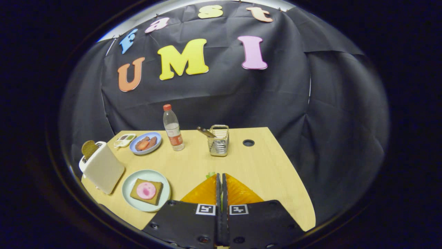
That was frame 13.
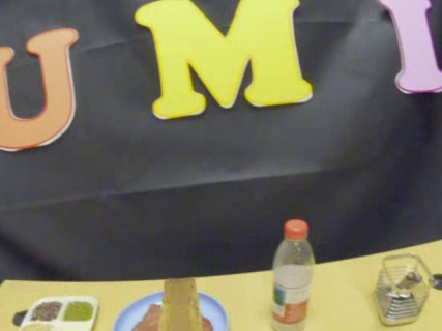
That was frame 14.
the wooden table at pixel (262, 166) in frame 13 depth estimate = 36.2 centimeters
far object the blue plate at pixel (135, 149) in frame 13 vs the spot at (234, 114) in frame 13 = The spot at (234, 114) in frame 13
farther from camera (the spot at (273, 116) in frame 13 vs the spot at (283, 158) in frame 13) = The spot at (273, 116) in frame 13
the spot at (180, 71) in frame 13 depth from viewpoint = 61.9 centimeters
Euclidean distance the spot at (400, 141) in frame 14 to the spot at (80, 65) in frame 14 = 80.6 centimeters
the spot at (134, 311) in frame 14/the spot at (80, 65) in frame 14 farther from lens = The spot at (80, 65) in frame 14
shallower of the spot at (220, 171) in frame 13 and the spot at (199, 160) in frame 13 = The spot at (220, 171) in frame 13
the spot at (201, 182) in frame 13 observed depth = 31.6 centimeters
